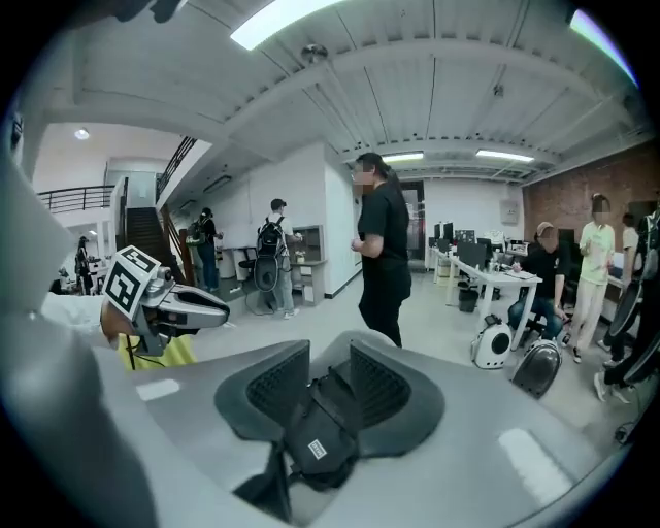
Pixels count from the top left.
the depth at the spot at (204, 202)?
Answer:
It's 13.4 ft away.
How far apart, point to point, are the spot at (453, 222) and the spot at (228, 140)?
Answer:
Approximately 17.8 ft.
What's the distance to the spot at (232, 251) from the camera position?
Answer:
10.9 ft, roughly.
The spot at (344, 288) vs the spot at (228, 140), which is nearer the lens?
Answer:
The spot at (228, 140) sits closer.
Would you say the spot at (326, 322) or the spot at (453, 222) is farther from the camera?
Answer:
It would be the spot at (453, 222).
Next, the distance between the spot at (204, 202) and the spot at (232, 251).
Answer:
Straight line: 8.5 ft.
